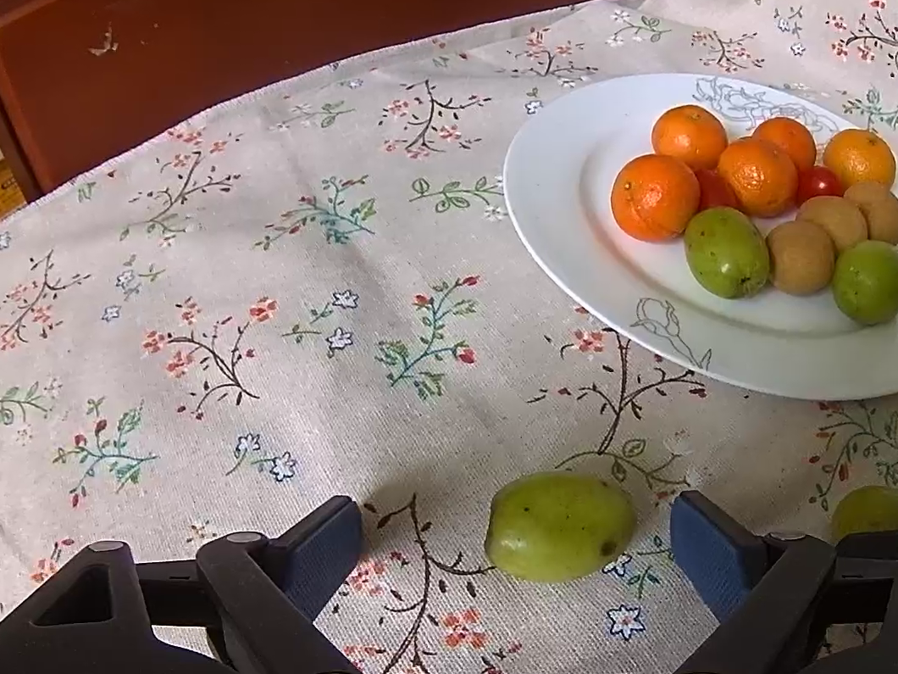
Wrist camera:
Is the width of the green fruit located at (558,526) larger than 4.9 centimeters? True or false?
False
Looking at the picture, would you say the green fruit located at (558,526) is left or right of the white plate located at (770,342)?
Left
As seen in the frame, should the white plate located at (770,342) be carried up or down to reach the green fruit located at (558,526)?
Down
